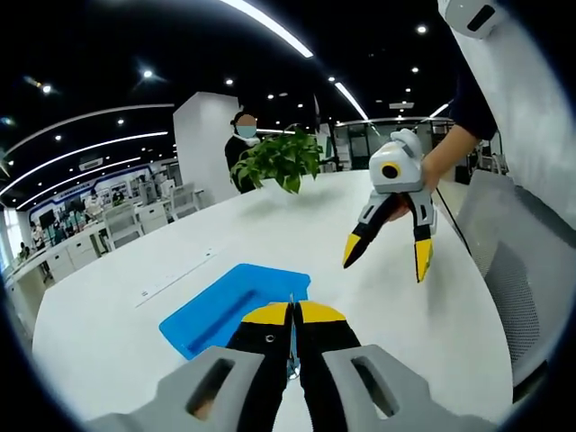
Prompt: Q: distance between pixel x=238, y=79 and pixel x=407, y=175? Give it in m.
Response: 3.92

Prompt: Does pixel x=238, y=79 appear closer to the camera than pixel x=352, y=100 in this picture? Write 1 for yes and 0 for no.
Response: 1

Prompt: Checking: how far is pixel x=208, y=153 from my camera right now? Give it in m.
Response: 2.93

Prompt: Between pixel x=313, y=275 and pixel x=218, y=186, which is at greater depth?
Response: pixel x=218, y=186

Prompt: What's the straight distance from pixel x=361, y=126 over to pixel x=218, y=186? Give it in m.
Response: 4.45

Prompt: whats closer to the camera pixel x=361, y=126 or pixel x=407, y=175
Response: pixel x=407, y=175

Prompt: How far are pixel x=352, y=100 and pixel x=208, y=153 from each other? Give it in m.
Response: 4.00

